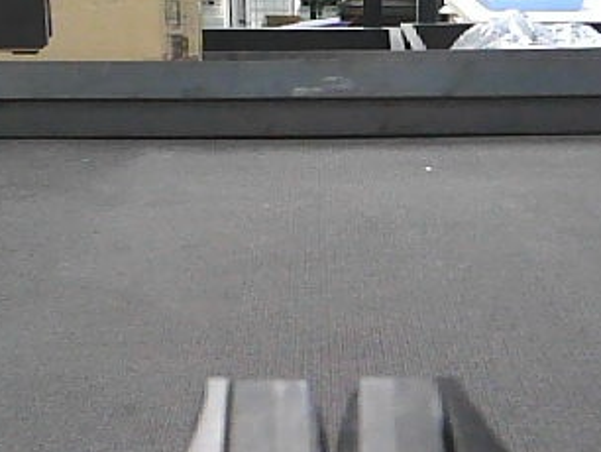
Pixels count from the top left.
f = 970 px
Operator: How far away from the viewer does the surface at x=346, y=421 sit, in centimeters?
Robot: around 10.8 cm
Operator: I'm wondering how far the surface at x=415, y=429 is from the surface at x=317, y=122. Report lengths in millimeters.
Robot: around 863 mm
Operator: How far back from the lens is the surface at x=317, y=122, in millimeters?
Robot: around 956 mm
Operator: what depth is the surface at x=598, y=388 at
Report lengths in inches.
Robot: around 18.5 in
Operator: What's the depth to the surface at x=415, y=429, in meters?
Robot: around 0.102 m
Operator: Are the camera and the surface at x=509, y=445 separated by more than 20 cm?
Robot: yes
